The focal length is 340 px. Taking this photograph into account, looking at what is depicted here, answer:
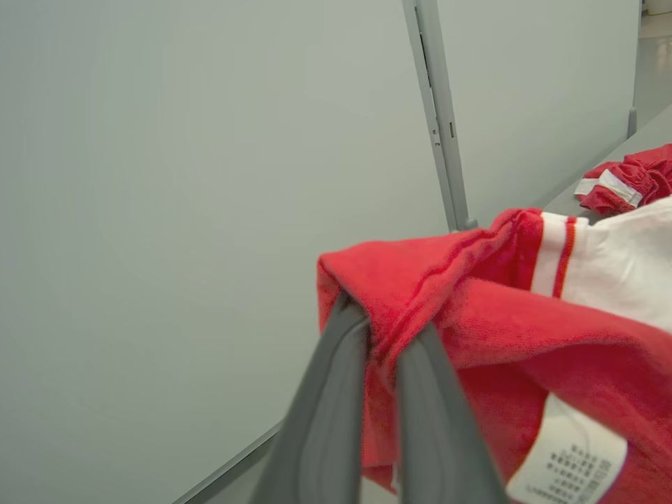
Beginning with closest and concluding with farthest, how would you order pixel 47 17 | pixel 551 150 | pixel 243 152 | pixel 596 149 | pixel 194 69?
pixel 47 17 → pixel 194 69 → pixel 243 152 → pixel 551 150 → pixel 596 149

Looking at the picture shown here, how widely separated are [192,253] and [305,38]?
0.412 metres

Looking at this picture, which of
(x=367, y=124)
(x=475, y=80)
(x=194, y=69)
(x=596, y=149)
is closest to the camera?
(x=194, y=69)

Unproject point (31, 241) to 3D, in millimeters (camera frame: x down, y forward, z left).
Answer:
(-15, 498, 424)

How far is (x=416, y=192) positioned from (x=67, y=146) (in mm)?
639

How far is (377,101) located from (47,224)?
585 mm

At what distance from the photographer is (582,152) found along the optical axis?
42.70 inches

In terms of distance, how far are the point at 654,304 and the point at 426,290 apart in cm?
11.4

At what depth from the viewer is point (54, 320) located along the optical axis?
545 millimetres

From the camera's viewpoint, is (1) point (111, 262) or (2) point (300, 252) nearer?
(1) point (111, 262)

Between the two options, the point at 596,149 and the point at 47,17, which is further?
the point at 596,149

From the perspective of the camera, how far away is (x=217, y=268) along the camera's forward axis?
64.0cm

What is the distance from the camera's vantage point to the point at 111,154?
511 mm

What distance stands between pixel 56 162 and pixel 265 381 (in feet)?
1.762

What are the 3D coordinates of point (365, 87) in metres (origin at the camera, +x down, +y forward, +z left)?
(-0.321, 0.665, -0.059)

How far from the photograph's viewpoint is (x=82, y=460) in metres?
0.622

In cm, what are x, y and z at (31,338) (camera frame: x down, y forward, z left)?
(13.2, 53.7, 46.4)

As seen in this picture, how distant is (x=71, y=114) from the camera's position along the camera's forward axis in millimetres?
472

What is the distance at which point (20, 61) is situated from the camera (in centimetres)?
42.9

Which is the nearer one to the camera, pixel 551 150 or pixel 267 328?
pixel 267 328

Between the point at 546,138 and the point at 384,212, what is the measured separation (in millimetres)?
609

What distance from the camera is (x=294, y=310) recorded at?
73.9 centimetres

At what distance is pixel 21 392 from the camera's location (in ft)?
1.802
